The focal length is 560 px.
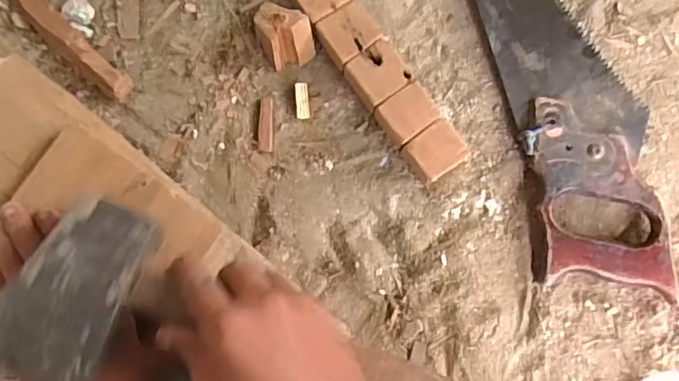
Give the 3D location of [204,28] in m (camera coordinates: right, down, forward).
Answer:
(-0.108, -0.130, 0.448)

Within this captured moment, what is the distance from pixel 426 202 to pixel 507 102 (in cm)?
10.1

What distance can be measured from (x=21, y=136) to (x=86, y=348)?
0.516ft

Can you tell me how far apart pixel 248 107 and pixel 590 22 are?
282 millimetres

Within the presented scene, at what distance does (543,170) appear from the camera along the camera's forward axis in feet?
1.406

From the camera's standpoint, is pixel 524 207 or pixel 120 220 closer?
pixel 120 220

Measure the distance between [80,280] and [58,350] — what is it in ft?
0.126

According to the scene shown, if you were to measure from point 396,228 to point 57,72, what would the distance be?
291 mm

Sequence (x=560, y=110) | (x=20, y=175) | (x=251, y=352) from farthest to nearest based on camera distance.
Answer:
(x=560, y=110) → (x=20, y=175) → (x=251, y=352)

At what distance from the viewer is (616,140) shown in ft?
1.392

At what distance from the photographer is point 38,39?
434mm

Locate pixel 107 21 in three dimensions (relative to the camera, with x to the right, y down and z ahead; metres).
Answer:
(-0.184, -0.134, 0.441)

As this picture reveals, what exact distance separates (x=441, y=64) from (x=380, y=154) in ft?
0.296

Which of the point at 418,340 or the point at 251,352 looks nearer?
the point at 251,352

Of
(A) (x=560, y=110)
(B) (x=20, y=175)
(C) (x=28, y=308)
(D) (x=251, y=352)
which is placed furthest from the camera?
(A) (x=560, y=110)

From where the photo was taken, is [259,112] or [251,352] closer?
[251,352]

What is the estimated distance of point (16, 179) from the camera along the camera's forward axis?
0.369 metres

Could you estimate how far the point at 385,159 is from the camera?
0.451 m

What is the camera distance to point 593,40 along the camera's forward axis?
17.67 inches

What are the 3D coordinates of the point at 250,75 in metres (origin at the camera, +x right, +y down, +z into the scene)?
(-0.072, -0.093, 0.452)

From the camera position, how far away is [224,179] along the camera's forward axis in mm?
451

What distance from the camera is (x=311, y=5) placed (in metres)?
0.429

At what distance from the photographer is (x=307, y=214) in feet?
1.453
